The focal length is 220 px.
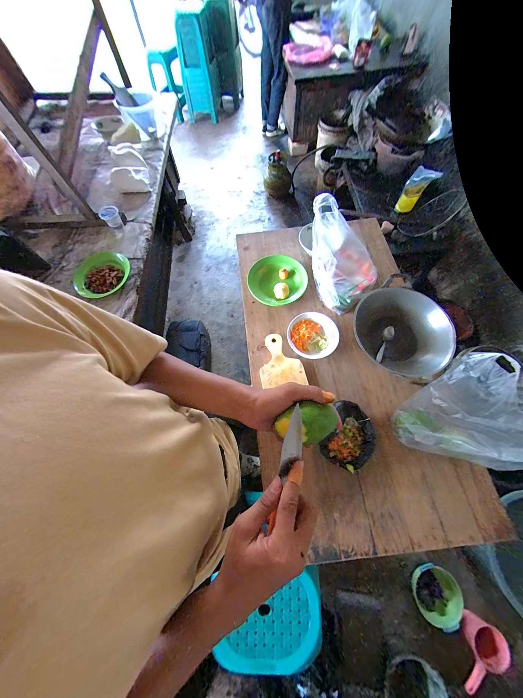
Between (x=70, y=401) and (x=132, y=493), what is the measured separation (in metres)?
0.092

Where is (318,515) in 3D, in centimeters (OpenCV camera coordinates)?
(14.6, 42.7, 56.9)

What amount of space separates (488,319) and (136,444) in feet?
6.325

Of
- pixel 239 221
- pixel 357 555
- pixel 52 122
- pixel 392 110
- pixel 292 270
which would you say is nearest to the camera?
pixel 357 555

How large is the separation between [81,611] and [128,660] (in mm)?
71

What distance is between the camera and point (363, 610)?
1.038 meters

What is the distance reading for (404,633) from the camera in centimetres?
99.2

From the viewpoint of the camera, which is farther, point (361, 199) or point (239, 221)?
point (239, 221)

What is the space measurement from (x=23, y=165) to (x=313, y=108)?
2147 mm

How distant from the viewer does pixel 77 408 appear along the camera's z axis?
6.42 inches

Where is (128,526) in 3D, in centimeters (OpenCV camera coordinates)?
(-10.6, 14.1, 17.6)

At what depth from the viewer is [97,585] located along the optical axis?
0.144m

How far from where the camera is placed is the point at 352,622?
1.001 m

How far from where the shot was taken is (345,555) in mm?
535

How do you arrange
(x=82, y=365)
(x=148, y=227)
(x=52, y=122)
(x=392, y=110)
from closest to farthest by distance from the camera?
(x=82, y=365) → (x=148, y=227) → (x=52, y=122) → (x=392, y=110)

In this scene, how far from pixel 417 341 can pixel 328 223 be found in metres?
0.455

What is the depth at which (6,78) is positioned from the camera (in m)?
1.211

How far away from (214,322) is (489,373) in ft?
4.847

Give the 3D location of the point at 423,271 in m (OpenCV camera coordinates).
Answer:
(1.044, -0.501, 1.433)

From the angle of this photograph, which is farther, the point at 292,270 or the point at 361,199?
the point at 361,199

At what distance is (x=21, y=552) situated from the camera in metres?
0.114

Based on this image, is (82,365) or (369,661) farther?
(369,661)

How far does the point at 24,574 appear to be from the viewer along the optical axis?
0.114 meters
